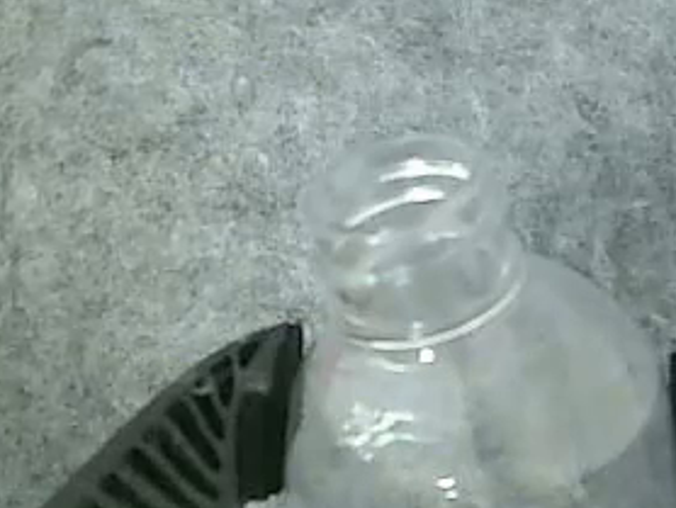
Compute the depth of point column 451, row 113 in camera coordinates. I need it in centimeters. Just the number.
22.0
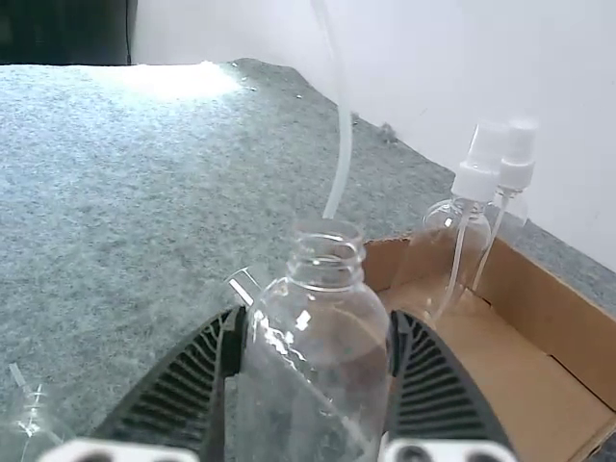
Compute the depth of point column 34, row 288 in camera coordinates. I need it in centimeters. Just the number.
25.6
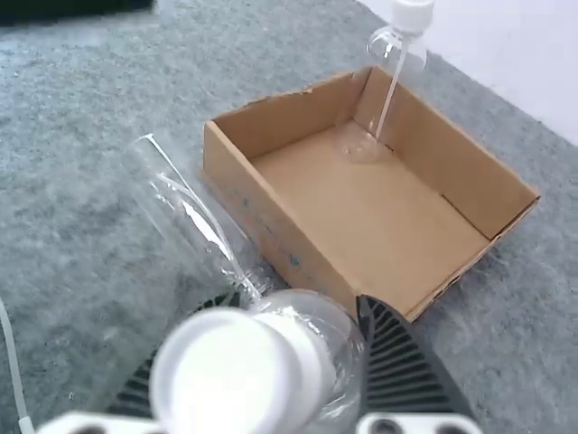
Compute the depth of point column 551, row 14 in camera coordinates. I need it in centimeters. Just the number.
39.9
